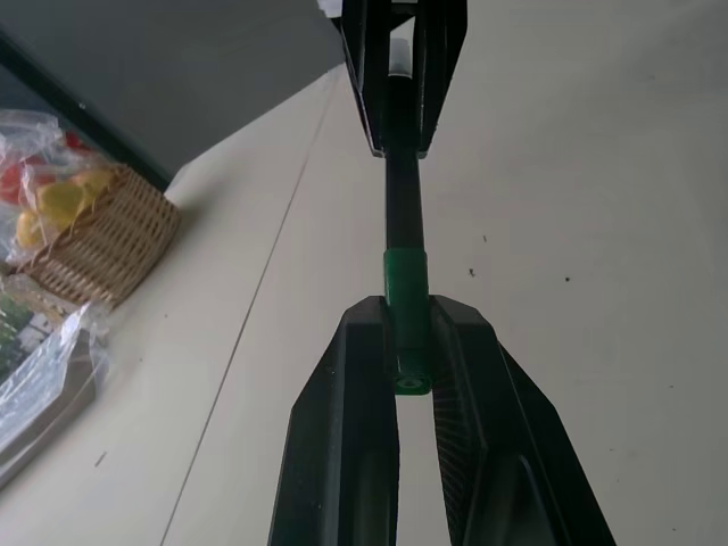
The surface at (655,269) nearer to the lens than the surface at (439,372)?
No
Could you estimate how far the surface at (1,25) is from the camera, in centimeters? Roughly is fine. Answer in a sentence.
It's about 78 cm away.
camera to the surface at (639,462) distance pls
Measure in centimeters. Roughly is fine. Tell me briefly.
About 14 cm from the camera.
